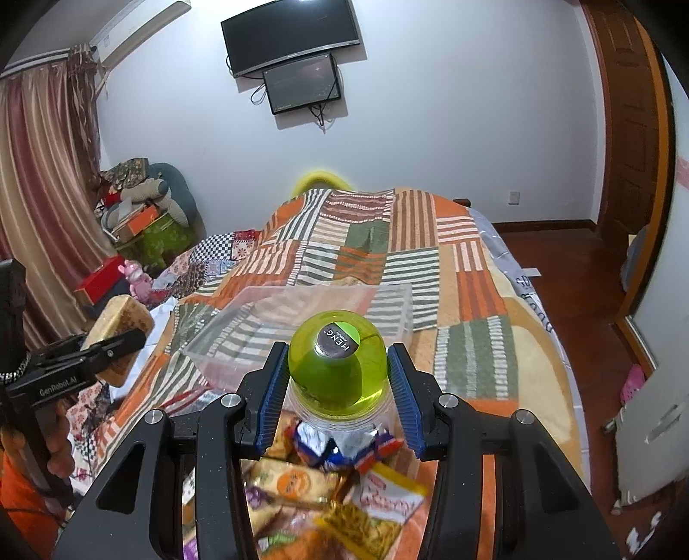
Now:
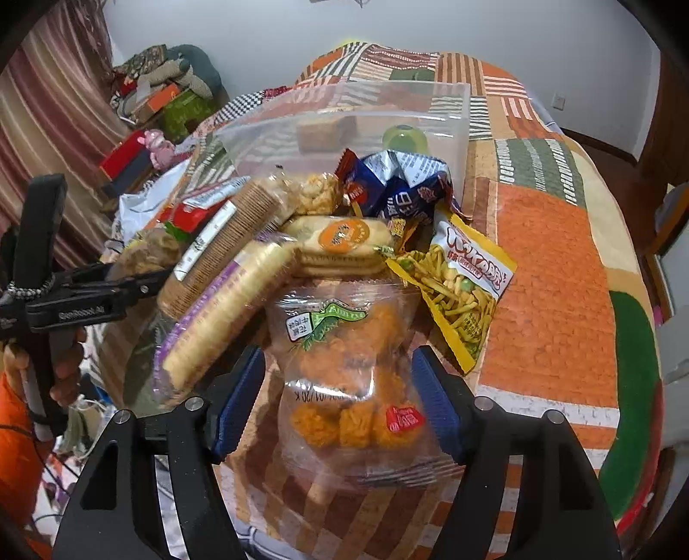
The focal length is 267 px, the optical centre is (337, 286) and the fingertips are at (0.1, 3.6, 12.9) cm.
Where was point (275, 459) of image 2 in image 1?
out of view
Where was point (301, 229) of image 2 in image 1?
[264, 473]
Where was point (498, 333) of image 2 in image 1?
[402, 541]
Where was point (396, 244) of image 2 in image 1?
[330, 495]
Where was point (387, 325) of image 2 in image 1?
[312, 545]
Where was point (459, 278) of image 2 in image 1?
[368, 519]
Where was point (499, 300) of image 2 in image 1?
[406, 522]
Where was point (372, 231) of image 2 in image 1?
[313, 483]
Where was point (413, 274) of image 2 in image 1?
[332, 525]
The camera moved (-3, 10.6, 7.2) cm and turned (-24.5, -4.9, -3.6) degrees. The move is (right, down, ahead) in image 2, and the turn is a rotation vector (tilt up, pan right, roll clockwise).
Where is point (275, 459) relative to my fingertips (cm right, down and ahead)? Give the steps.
In image 1: out of view, so can't triangulate
Depth: about 11.1 cm
Right of the camera: about -3.1 cm
Down from the camera: about 8.7 cm
From the fingertips = (right, down, depth) - fingertips = (-3.1, 8.7, 11.1) - (0.1, 3.6, 12.9) = (-3.2, 5.1, -1.8) cm
Between the fingers? no
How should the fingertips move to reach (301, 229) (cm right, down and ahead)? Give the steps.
In image 1: (264, 473)
Lens distortion: too large to triangulate
Depth: about 17.1 cm
Right of the camera = (x - centre x) * depth / focal length = (301 - 337) * 17.1 / 267 = -2.3 cm
Down from the camera = (y - centre y) * depth / focal length = (229 - 286) * 17.1 / 267 = -3.7 cm
From the fingertips = (right, down, depth) - fingertips = (-2.3, -3.7, 17.1) - (0.1, 3.6, 12.9) = (-2.4, -7.3, 4.2) cm
Between the fingers? no
